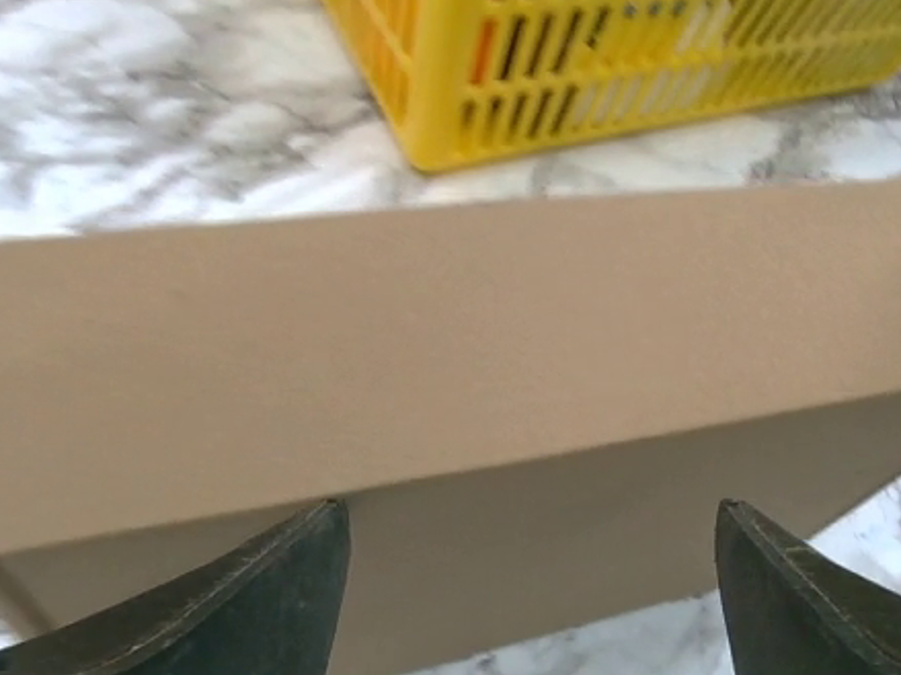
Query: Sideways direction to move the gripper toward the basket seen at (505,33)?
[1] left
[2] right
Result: 1
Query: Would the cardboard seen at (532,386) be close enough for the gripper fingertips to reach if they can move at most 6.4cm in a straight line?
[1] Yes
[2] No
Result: 1
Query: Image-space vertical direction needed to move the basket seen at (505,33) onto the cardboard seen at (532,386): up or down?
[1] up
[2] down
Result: 2
